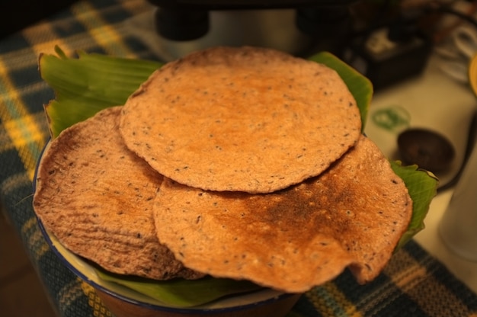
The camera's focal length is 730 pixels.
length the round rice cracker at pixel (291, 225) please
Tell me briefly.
The estimated length of the round rice cracker at pixel (291, 225) is 15.5 cm.
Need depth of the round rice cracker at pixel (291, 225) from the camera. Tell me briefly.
The round rice cracker at pixel (291, 225) appears at a camera distance of 45.2 cm.
